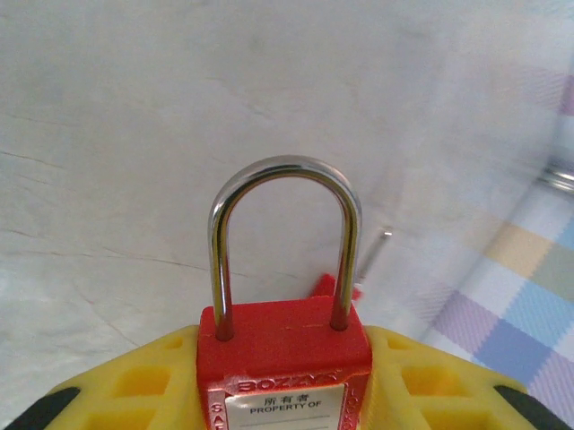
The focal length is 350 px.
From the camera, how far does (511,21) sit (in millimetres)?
282

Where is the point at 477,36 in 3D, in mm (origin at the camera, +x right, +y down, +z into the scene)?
(144, -133, 257)

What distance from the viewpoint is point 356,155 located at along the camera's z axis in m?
0.225

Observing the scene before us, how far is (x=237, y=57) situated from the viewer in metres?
0.139

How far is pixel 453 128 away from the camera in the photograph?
0.303 meters

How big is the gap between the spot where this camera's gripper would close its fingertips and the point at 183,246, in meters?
0.090

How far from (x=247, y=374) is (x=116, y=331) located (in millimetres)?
116

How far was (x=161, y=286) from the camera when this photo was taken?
0.169 m

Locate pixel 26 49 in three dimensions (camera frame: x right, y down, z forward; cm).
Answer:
(-7.1, -4.6, 9.7)

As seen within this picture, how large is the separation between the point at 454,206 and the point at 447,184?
6.1 centimetres

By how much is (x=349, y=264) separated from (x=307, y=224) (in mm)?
144

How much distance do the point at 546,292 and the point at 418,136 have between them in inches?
21.98

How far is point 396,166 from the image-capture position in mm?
268

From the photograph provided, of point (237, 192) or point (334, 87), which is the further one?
point (334, 87)

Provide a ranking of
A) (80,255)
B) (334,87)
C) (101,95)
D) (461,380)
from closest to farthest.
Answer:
(461,380) → (101,95) → (80,255) → (334,87)

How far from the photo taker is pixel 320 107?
0.184m

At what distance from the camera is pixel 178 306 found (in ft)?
0.601

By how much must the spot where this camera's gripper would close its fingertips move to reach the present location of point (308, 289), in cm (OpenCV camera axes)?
(1.9, 2.0, 17.2)

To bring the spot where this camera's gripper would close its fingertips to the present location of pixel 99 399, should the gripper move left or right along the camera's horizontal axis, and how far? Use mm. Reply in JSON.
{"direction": "left", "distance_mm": 32}

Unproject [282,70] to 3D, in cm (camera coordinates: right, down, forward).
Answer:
(0.0, -6.5, 15.7)

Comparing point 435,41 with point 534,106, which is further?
point 534,106

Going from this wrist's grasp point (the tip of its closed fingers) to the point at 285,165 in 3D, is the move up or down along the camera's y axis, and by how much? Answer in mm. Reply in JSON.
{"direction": "up", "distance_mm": 45}

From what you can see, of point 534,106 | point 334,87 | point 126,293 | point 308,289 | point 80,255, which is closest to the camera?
point 80,255

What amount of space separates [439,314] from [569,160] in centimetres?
37.2

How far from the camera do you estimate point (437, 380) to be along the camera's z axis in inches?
2.78

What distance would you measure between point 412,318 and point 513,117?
11.71 inches

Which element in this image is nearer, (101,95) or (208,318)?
(208,318)
